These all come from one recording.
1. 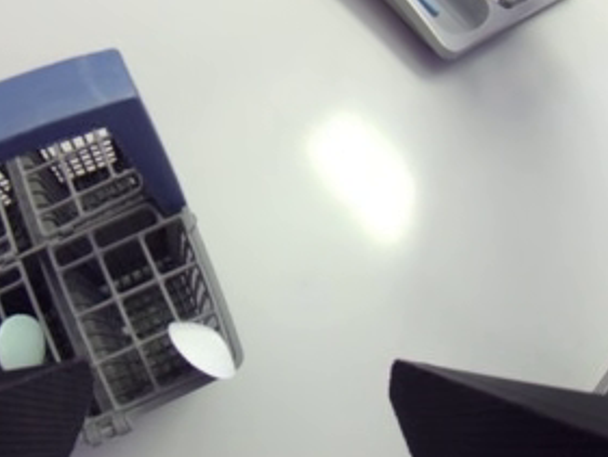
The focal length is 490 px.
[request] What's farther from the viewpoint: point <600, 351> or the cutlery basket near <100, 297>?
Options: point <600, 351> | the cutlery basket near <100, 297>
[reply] point <600, 351>
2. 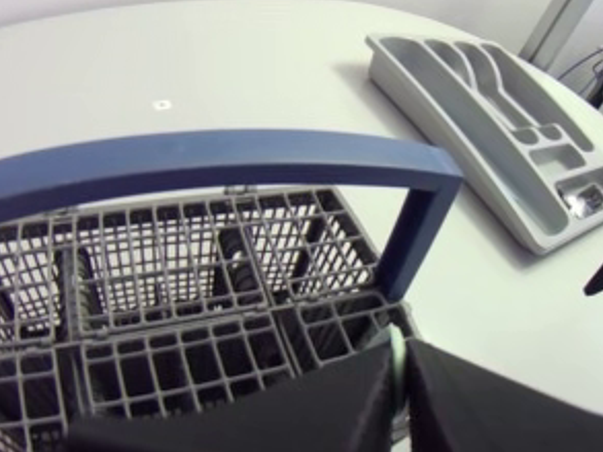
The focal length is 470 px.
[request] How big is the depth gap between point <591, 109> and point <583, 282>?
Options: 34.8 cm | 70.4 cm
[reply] 34.8 cm
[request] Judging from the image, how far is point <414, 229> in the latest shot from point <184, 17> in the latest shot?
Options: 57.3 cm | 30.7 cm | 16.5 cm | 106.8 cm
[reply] 57.3 cm
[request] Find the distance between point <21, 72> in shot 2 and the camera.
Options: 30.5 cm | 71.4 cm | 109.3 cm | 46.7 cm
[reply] 46.7 cm
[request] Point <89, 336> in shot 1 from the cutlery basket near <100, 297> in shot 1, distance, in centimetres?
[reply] 1.7 cm
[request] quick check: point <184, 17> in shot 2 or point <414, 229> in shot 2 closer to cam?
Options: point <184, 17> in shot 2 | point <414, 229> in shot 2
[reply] point <414, 229> in shot 2
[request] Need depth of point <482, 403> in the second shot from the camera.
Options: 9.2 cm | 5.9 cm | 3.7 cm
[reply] 5.9 cm
